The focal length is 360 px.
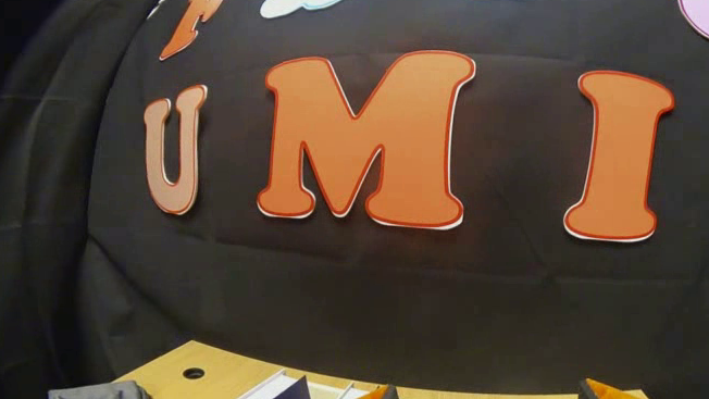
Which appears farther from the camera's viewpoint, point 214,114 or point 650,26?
point 214,114

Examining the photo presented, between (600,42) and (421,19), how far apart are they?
0.951ft

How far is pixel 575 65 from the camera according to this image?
0.415m

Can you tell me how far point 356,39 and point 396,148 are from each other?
0.768 ft

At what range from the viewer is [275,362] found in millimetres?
704

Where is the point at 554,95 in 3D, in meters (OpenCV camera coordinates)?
(0.273, -0.185, 0.430)

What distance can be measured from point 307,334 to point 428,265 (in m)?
0.307

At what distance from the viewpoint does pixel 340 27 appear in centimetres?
55.1

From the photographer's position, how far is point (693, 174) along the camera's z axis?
1.159 feet

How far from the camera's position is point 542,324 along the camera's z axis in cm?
46.5

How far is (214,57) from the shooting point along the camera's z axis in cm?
67.2

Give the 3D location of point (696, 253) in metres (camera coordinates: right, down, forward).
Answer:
(0.541, 0.083, 0.354)

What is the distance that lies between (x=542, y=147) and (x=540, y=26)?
0.762 ft

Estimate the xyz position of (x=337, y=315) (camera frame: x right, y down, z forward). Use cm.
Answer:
(-4.0, 23.3, 60.4)

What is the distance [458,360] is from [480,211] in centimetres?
30.4

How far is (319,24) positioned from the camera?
569 millimetres

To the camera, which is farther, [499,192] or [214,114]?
[214,114]

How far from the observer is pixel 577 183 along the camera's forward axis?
1.398 feet

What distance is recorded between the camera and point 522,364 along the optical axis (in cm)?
48.5

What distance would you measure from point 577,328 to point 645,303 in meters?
0.130

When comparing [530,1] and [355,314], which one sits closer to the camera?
[530,1]
